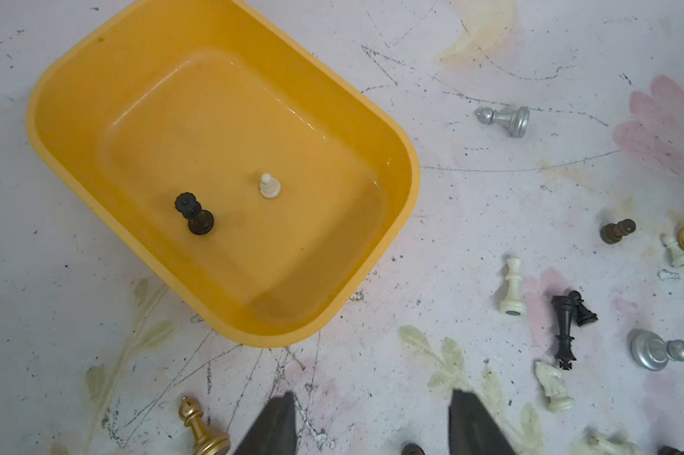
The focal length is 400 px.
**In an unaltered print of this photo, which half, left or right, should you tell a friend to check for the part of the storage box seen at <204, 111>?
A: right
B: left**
B: left

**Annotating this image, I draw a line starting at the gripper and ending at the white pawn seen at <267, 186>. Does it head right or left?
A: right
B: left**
B: left

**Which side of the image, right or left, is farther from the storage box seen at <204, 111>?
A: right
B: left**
A: right

